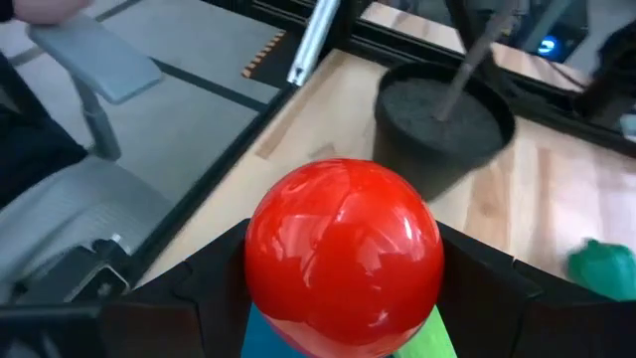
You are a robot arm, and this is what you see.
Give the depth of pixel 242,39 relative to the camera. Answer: The distance between the lens and pixel 242,39 is 193.2 centimeters.
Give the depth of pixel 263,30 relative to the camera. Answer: The distance between the lens and pixel 263,30 is 201.9 centimeters.
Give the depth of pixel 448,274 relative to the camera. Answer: The distance between the lens and pixel 448,274 is 8.7 centimeters.
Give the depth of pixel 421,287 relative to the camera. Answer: The distance between the lens and pixel 421,287 is 7.7 centimeters.
